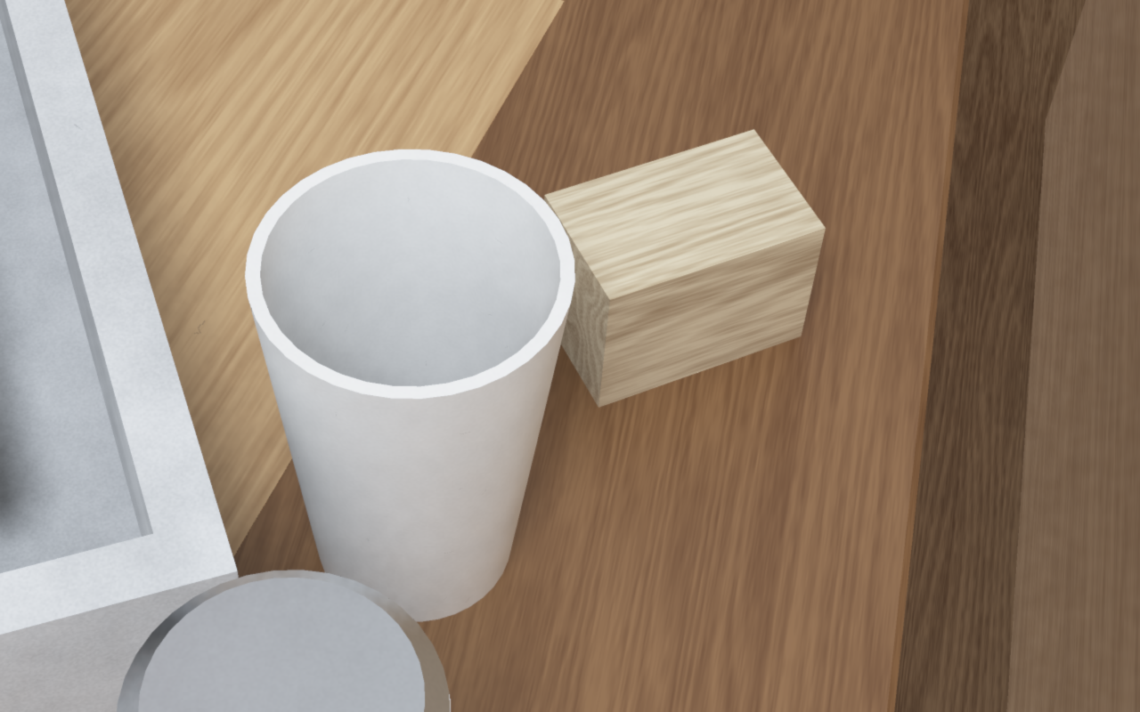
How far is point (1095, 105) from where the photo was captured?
63.33 inches

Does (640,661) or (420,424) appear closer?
(420,424)

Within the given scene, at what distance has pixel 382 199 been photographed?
44.4 centimetres

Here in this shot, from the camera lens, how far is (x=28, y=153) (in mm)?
567

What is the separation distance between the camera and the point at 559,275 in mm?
420

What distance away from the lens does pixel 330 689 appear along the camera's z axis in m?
0.321

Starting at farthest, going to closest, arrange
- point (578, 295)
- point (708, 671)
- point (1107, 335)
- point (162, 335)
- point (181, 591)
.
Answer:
point (1107, 335) → point (578, 295) → point (708, 671) → point (162, 335) → point (181, 591)

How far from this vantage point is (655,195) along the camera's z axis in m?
0.514

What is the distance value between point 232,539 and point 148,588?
9.6cm

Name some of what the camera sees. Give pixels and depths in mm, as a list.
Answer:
- cup (411, 314): 471 mm

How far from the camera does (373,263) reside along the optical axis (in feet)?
1.498

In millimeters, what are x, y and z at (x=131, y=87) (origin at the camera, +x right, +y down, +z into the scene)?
(-128, -78, 589)

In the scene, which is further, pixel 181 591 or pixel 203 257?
pixel 203 257

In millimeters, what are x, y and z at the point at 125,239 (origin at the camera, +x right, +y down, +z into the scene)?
(-100, -26, 454)

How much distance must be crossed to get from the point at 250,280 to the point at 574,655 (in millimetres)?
128

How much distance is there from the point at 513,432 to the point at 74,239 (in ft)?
0.365

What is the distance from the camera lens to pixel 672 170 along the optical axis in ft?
1.705

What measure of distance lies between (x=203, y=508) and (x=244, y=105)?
206 millimetres
